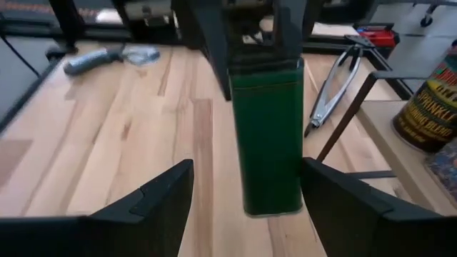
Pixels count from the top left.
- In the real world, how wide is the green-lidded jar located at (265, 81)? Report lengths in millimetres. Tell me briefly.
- The physical width of the green-lidded jar located at (265, 81) comes out to 29 mm.
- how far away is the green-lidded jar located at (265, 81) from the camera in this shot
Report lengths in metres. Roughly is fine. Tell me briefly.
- The green-lidded jar located at (265, 81) lies at roughly 0.09 m from the camera.
